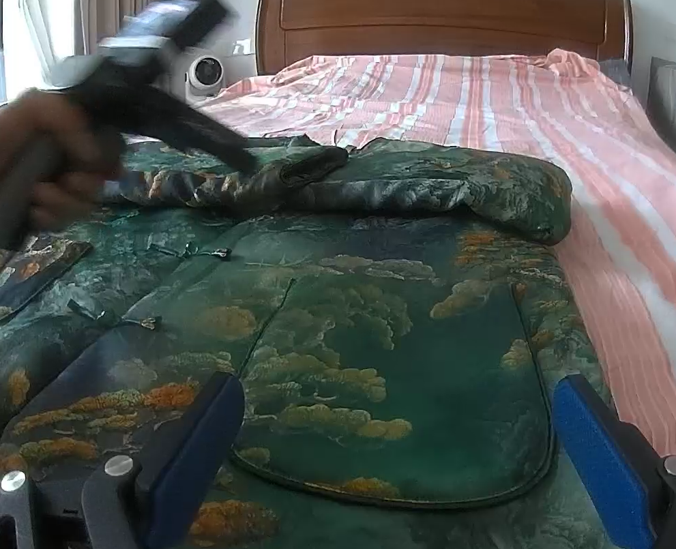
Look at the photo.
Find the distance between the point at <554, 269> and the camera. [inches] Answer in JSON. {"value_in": 10.1}
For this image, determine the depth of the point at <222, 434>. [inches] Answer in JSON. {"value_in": 3.8}
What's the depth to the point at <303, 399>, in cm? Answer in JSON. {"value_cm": 17.4}
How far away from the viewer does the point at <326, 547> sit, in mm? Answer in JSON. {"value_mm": 120}
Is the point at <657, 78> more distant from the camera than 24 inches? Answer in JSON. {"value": true}
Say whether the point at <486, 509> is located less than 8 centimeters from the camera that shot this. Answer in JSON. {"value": false}
